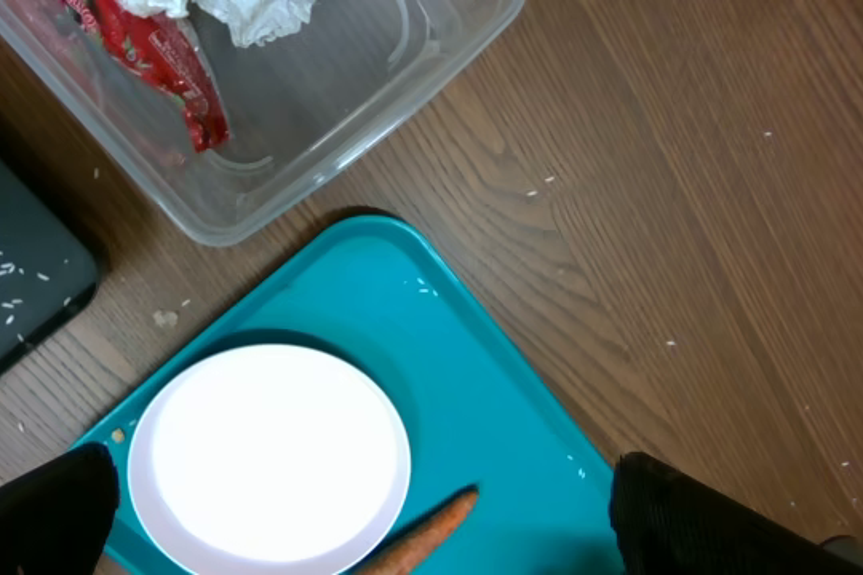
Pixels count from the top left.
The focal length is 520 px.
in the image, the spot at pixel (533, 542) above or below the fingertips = below
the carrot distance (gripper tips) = 32.4 centimeters
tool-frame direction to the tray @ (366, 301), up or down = down
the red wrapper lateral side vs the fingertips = left
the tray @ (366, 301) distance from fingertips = 25.4 centimeters
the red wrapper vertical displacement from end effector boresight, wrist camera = 7.0 centimeters up
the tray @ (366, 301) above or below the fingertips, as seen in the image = above
